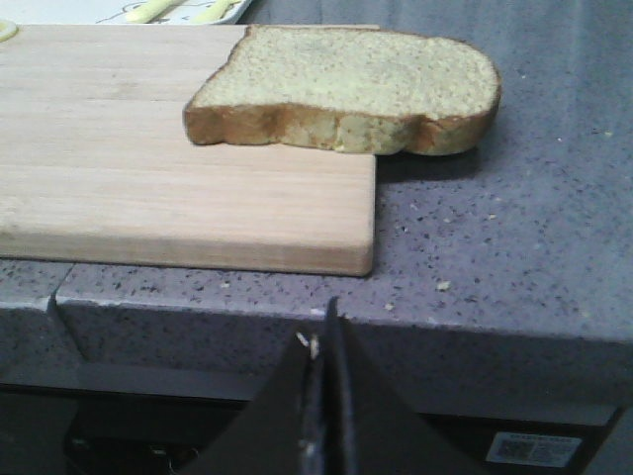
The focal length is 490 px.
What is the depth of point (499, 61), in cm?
34.0
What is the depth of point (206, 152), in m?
0.225
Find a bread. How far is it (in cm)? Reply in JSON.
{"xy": [343, 89], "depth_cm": 23.1}
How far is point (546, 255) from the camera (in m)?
0.187
